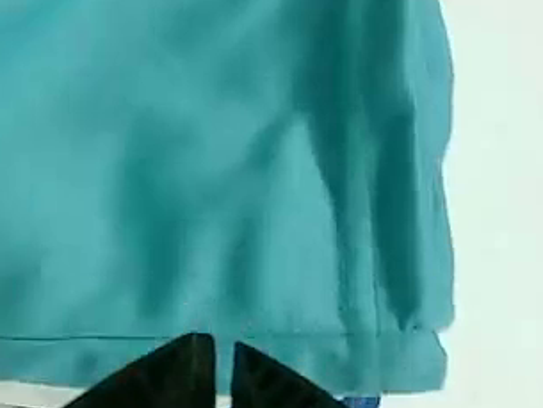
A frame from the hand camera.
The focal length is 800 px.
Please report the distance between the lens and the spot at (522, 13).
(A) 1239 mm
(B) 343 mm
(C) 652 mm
(B)
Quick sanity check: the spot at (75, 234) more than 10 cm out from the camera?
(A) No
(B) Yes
(B)
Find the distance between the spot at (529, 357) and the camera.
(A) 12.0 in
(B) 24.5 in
(A)
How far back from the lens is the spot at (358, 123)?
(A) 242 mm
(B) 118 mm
(A)
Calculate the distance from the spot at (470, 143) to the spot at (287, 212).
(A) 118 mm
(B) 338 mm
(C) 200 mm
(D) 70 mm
(A)
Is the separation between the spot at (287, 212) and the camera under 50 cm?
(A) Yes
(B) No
(A)
